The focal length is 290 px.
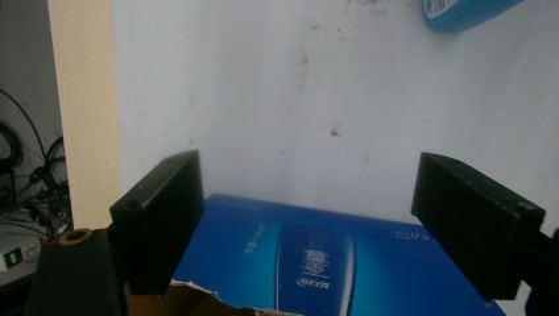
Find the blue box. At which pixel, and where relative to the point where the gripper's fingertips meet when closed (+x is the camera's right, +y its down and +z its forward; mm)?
(317, 262), offset (18, 70, 97)

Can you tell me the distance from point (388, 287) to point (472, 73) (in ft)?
0.673

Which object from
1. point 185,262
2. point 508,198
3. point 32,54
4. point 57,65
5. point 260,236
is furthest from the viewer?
point 32,54

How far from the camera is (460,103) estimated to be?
26.5cm

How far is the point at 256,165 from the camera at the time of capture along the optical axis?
311 mm

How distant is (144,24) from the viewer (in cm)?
29.5

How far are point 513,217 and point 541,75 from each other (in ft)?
0.891

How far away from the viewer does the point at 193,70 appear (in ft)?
0.979

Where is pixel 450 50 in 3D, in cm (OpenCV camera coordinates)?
(15.4, -9.8, 25.7)

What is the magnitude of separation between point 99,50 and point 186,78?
118 mm

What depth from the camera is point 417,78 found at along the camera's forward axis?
0.874 feet

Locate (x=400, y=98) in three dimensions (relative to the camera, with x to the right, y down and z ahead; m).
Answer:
(0.115, -0.058, 0.273)

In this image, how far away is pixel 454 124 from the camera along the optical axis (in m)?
0.270

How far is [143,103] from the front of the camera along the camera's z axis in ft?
1.037

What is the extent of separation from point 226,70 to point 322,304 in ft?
0.757

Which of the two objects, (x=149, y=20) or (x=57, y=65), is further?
(x=57, y=65)

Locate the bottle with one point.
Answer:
(462, 12)

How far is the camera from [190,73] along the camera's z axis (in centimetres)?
30.0

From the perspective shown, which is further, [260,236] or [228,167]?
[228,167]
